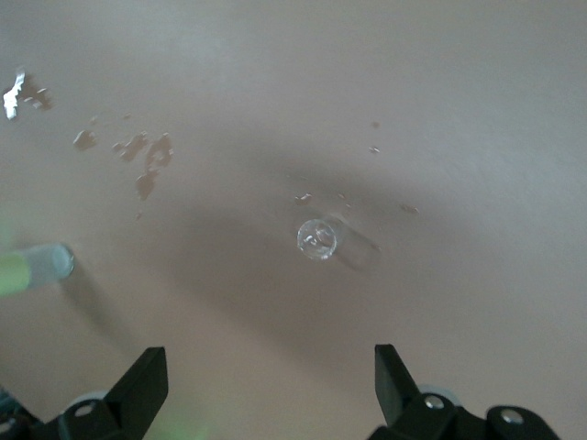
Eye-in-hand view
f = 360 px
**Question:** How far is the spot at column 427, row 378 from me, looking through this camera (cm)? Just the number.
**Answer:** 47.9

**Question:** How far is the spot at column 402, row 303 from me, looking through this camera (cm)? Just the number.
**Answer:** 47.8

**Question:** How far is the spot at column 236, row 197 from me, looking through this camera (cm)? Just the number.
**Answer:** 54.6

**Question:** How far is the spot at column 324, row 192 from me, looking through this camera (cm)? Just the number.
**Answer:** 49.6

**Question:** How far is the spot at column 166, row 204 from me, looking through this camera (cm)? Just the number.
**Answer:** 59.6

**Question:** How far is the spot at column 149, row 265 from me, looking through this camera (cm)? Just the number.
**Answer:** 62.7

